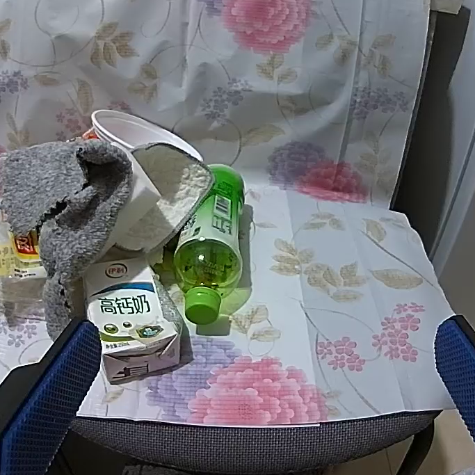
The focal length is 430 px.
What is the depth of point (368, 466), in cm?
68.2
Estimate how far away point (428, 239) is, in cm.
75.0
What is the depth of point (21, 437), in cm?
6.5
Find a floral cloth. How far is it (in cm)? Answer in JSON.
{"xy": [270, 42], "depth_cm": 50.9}
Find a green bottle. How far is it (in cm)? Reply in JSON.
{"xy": [209, 262], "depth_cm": 39.6}
